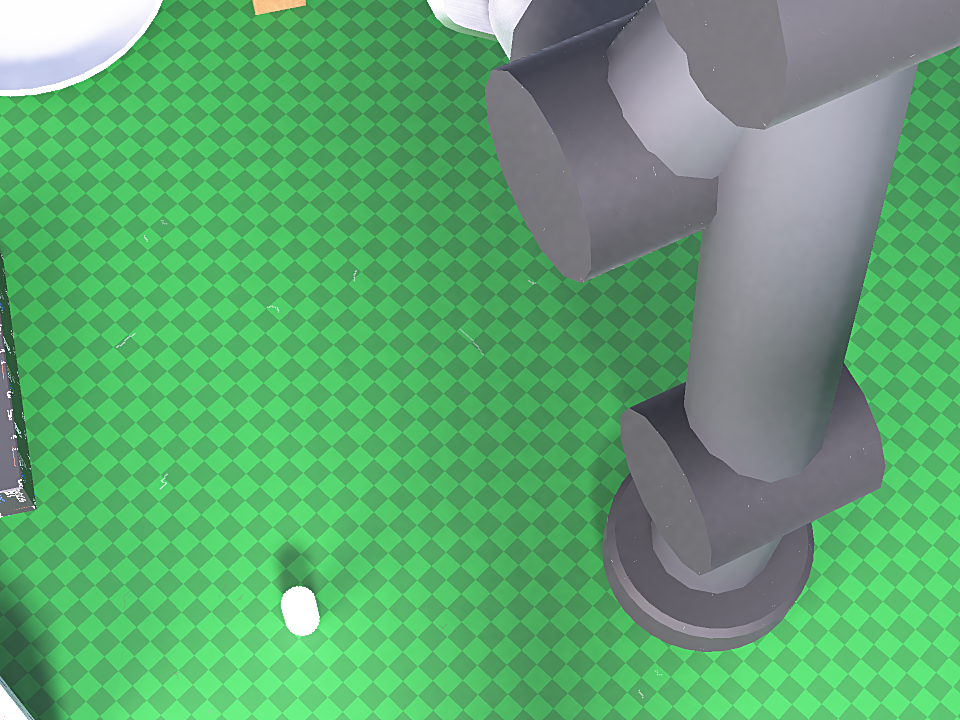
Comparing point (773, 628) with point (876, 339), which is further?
point (876, 339)

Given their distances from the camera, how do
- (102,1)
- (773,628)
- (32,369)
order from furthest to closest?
(102,1), (32,369), (773,628)

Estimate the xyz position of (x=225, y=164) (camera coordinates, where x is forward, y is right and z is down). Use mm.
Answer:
(1015, -155, -119)

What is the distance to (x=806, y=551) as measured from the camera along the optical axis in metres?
0.883

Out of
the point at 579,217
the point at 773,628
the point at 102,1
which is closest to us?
the point at 579,217

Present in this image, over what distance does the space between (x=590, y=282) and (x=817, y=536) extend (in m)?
0.199

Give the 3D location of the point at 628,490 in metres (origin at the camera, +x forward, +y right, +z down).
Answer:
(0.895, 0.080, 0.070)

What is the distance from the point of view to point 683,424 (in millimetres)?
740

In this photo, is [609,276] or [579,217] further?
[609,276]

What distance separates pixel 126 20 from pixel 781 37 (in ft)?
2.162

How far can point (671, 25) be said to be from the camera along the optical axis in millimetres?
541

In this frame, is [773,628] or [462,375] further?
[462,375]

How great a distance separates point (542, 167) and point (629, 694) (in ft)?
1.244

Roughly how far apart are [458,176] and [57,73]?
257 mm

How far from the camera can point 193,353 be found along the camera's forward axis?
3.154 feet

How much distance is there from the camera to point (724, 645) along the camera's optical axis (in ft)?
2.885

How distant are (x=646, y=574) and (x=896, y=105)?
38.9 centimetres

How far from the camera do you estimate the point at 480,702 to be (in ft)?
2.887

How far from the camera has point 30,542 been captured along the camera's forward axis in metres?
0.911

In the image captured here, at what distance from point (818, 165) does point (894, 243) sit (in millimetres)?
469

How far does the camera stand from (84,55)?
103.9 cm

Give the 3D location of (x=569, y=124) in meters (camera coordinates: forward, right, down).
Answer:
(0.574, 0.031, -0.081)

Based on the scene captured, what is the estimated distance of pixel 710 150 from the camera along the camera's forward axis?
569 millimetres
